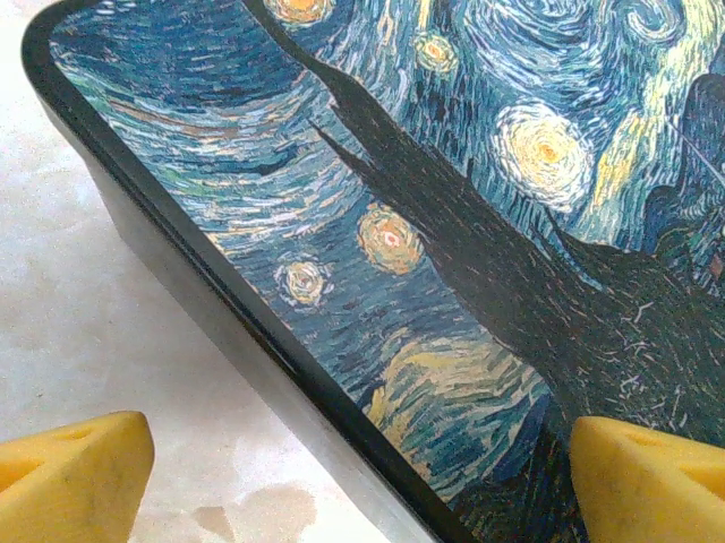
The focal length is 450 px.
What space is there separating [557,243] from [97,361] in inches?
5.70

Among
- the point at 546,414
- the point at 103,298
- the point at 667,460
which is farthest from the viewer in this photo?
the point at 103,298

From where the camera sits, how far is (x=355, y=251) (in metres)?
0.092

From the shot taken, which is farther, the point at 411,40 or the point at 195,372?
the point at 195,372

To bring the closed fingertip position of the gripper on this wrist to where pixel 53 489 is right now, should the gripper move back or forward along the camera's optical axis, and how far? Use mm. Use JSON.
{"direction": "back", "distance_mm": 28}

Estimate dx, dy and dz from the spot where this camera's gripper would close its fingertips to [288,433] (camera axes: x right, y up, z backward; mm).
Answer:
(-25, -22, -65)

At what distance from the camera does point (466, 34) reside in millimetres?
119

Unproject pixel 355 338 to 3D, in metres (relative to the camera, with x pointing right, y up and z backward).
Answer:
(0.000, -0.012, -0.087)

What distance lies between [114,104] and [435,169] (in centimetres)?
6.8

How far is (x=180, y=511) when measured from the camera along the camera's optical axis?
142mm

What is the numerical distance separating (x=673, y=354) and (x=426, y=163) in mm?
79

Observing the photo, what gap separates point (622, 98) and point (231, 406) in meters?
0.160

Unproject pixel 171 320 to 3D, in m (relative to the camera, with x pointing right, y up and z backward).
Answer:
(-0.065, -0.016, -0.157)

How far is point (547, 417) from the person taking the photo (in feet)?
0.311

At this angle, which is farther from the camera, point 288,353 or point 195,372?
point 195,372

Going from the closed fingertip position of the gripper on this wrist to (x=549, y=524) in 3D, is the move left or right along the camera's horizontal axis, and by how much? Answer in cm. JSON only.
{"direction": "right", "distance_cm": 3.8}

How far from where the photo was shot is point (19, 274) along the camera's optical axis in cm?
14.7

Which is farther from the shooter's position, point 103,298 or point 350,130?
point 103,298

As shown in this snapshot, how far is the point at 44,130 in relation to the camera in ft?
0.530

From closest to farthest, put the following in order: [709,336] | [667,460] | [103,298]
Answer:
[667,460]
[709,336]
[103,298]

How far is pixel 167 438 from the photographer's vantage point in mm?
147

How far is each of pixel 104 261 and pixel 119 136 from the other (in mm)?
87

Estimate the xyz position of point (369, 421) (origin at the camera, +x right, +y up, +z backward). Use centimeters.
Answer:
(0.3, -2.7, -8.3)

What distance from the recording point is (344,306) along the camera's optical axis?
88 millimetres

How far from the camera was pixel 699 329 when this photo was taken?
0.380 feet

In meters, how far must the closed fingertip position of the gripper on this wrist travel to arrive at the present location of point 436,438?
0.017

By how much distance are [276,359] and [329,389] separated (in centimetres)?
1.1
